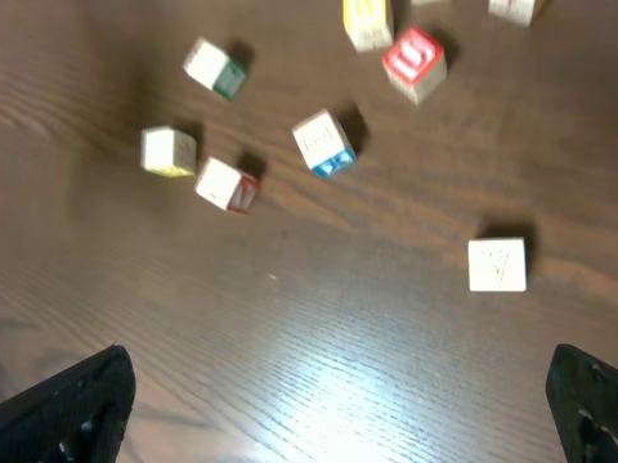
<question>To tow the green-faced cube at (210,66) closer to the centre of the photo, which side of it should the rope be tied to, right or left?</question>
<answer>Right</answer>
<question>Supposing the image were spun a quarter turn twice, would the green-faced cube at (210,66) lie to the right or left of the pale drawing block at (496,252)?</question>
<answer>Right</answer>
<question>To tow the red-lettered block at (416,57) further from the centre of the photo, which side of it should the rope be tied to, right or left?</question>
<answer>Right</answer>
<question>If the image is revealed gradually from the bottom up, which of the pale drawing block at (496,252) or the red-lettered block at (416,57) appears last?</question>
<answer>The red-lettered block</answer>
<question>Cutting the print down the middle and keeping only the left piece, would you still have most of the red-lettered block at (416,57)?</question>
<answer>No</answer>
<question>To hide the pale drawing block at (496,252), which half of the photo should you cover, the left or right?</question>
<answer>Right</answer>
